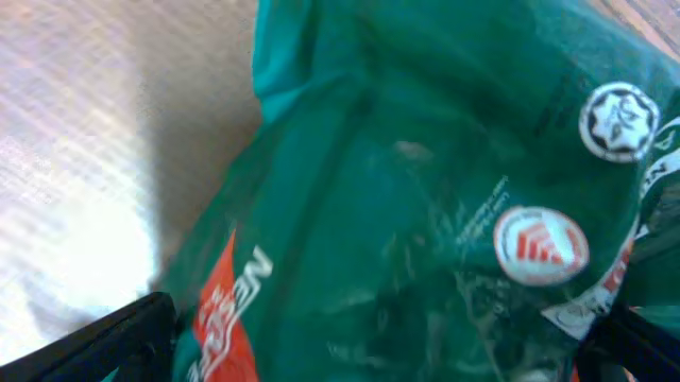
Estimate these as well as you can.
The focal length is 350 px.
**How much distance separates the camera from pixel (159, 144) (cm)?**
11.3 cm.

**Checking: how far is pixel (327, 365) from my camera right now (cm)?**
6.8 cm.

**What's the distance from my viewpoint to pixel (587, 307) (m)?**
0.068 m.

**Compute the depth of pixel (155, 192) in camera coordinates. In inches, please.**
4.5 in.

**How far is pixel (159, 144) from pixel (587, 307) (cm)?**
12.4 cm.

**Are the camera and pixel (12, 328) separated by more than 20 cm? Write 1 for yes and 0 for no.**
0

